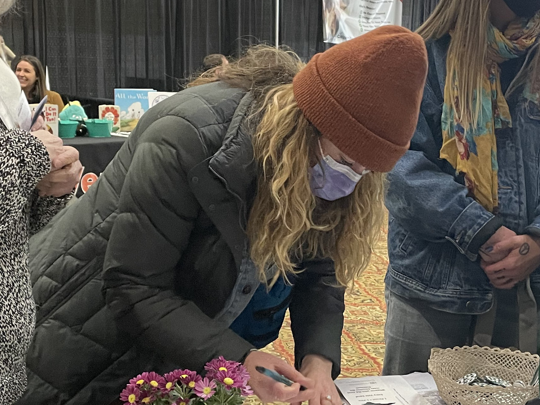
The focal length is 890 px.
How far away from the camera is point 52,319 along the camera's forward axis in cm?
144

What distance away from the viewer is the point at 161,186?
4.23ft

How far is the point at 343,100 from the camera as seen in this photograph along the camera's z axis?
1244 mm

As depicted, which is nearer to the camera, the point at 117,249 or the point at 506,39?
the point at 117,249

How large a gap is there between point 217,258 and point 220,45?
899 cm

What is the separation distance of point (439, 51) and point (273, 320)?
667 millimetres

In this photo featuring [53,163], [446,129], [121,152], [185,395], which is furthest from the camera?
[446,129]

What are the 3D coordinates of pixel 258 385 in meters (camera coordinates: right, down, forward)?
(-0.02, 0.27, 1.29)

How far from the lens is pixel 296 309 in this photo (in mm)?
1546

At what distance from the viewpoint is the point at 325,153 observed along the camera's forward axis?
1341mm

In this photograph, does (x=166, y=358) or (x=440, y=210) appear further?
(x=440, y=210)

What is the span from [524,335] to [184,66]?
836 centimetres

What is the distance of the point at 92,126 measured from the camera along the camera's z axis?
558cm

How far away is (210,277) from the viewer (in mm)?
1381

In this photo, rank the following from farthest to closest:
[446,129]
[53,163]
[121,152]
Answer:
[446,129], [121,152], [53,163]

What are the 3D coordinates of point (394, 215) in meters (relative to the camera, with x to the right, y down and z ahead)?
(0.26, 0.03, 1.85)

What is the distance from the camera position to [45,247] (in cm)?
150

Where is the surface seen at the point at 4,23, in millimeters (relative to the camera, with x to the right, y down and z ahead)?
(-2234, -1510, 7743)

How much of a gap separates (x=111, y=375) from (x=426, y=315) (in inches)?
26.8

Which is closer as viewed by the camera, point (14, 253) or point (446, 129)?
point (14, 253)

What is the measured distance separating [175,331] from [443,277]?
70cm

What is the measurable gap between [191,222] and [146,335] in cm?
18

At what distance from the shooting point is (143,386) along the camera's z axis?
3.25 feet
